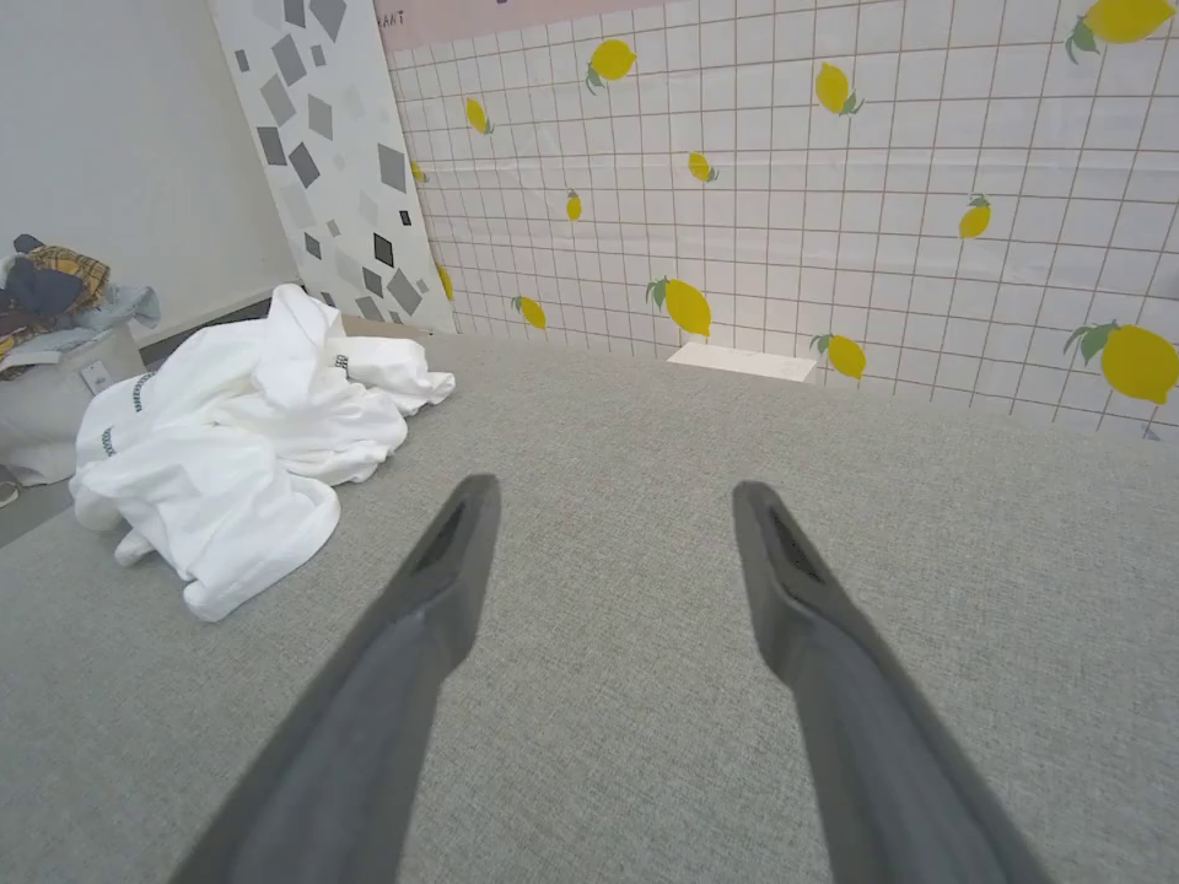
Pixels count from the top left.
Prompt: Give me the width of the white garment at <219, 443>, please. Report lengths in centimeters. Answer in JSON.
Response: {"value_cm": 17.5}

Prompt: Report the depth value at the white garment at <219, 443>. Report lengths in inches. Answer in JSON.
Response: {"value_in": 11.9}

